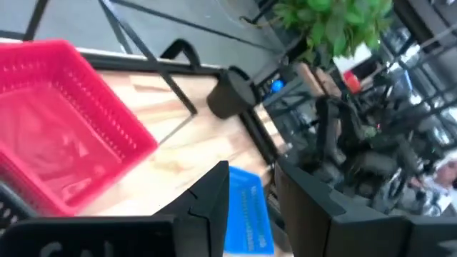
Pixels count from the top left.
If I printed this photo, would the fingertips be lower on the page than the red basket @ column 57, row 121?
yes
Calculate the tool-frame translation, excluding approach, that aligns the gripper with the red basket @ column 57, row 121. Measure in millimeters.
206 mm left and 23 mm down
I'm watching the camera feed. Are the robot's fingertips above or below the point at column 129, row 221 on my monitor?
above
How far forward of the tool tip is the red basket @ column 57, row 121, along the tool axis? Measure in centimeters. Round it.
approx. 15 cm
